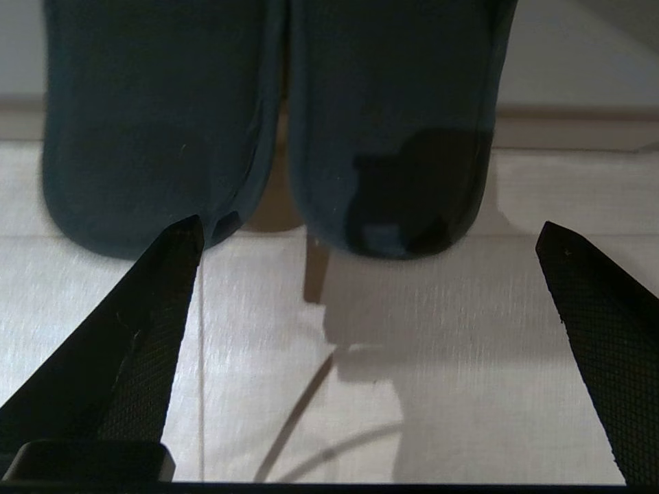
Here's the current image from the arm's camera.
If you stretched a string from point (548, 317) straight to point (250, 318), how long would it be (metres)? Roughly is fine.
0.18 m or so.
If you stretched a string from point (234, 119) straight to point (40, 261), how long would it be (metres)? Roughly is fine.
0.16 m or so.
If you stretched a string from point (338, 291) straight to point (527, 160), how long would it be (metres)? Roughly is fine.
0.14 m or so.
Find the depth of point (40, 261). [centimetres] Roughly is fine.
The depth is 24 cm.
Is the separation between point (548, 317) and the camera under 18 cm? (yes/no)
no
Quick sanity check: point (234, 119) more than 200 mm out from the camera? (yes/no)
no
